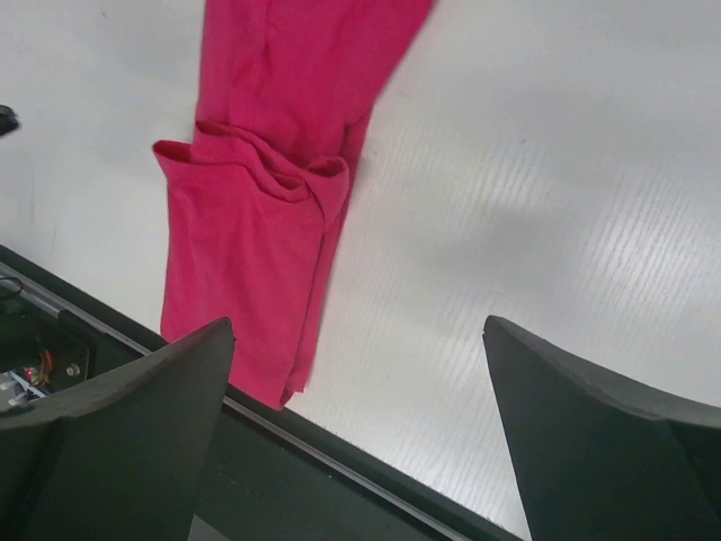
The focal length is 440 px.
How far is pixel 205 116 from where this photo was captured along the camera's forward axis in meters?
0.344

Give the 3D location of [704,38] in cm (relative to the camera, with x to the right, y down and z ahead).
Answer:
(18.9, -12.9, 23.7)

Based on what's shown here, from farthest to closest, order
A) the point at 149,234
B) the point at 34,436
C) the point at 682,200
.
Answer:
the point at 149,234
the point at 682,200
the point at 34,436

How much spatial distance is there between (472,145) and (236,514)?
396mm

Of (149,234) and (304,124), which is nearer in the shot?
(304,124)

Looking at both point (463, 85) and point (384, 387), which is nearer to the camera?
point (463, 85)

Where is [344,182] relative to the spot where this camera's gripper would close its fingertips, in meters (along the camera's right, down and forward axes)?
(-0.010, -0.080, 0.145)

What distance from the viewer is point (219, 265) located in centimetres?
35.8

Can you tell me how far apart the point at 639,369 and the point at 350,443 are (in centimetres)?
22.1

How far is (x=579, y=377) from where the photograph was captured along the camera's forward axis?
9.3 cm

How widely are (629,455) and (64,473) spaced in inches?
3.48

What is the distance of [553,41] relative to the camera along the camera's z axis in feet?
0.864

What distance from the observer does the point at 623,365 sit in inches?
10.76

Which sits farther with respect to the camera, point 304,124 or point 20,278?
point 20,278

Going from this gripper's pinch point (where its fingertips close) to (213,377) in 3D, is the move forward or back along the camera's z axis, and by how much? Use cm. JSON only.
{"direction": "back", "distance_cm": 2.1}

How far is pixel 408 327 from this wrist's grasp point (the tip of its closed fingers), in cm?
18.1

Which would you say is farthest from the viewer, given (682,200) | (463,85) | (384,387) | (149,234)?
(149,234)

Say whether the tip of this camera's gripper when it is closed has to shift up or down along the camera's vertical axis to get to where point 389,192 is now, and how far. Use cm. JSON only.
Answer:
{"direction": "up", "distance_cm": 7.7}

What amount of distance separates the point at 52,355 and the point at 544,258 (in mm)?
516

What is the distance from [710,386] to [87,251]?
0.542m

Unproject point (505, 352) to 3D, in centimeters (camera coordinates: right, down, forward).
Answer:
(4.3, 2.3, 13.0)

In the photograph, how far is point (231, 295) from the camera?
35.5cm

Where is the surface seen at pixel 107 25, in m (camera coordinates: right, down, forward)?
(-0.230, -0.226, 0.394)

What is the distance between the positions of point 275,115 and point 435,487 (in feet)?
1.015

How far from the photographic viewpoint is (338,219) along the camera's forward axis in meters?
0.323

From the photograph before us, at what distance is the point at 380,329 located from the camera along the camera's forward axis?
335 millimetres

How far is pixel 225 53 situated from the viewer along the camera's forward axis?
1.072 feet
